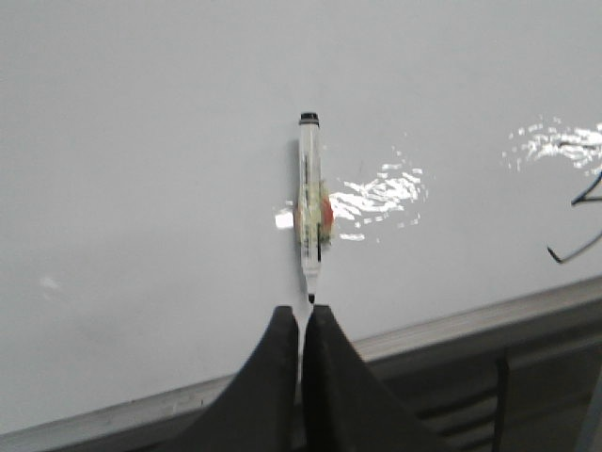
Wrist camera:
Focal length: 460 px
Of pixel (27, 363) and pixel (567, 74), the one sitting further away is pixel (567, 74).
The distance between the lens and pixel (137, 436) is 336 millimeters.
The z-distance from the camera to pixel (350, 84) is 373 millimeters.
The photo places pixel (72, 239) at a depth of 339 millimeters.
